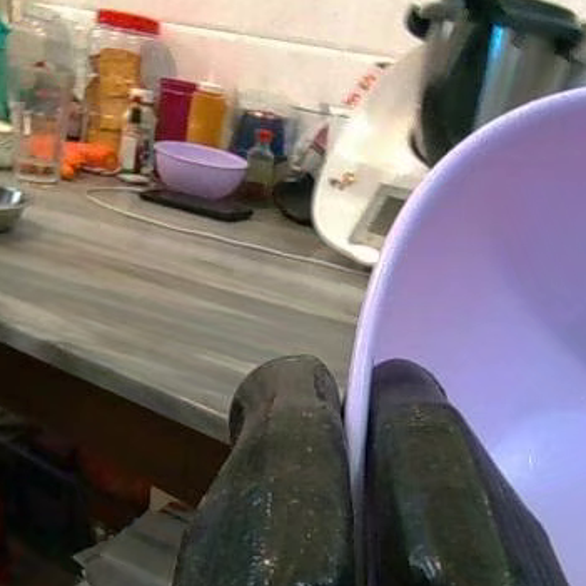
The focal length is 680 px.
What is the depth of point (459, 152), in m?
0.10
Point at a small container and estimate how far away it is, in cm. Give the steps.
Position in the image: (207, 114)
Opposite edges: (202, 144), (212, 83)
Size in pixels = sqrt((212 - 202)**2 + (144 - 83)**2) = 62 px
Actual size ~ 9.2 cm
Distance = focal length * actual size / size in pixels = 680 * 9.2 / 62 = 100.9 cm
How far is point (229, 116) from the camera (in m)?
1.07
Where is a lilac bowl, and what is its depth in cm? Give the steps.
Position in the image: (207, 172)
Opposite edges: (156, 159), (240, 180)
Size in pixels = sqrt((240 - 156)**2 + (180 - 159)**2) = 87 px
Actual size ~ 12.4 cm
Distance = focal length * actual size / size in pixels = 680 * 12.4 / 87 = 96.9 cm
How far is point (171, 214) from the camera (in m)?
0.89
